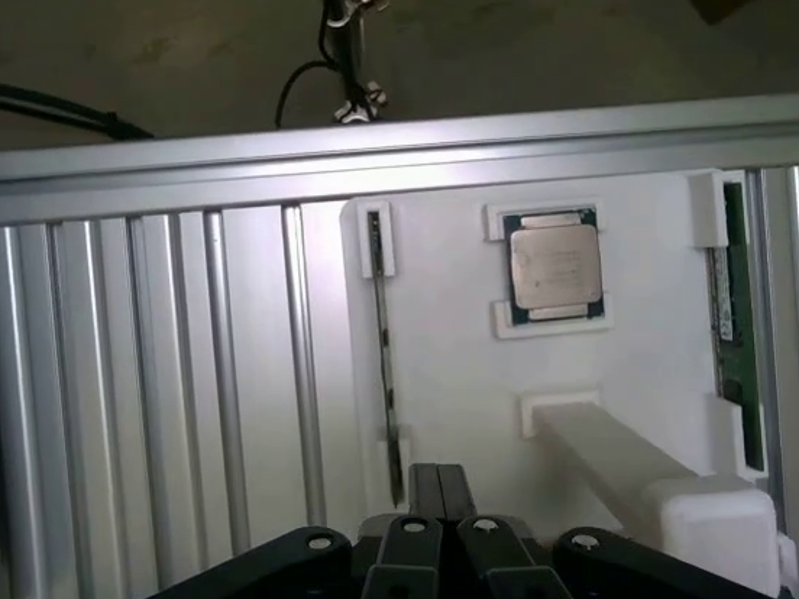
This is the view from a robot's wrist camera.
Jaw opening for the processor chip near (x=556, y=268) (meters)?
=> roughly 0.043 meters
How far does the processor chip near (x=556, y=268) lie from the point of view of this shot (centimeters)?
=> 26.9 centimeters or so.
